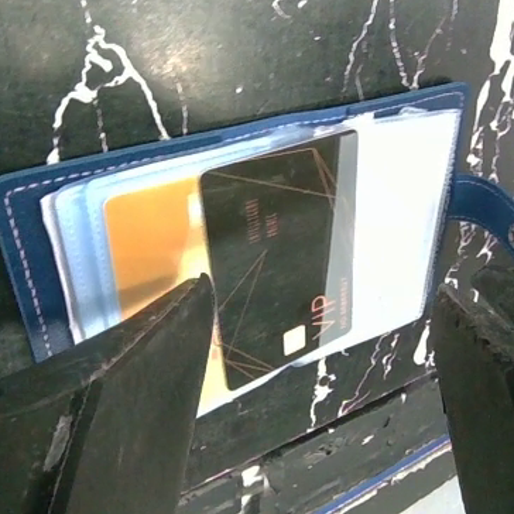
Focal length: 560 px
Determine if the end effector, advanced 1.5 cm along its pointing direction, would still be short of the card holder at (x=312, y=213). Yes
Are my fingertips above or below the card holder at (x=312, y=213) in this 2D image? Below
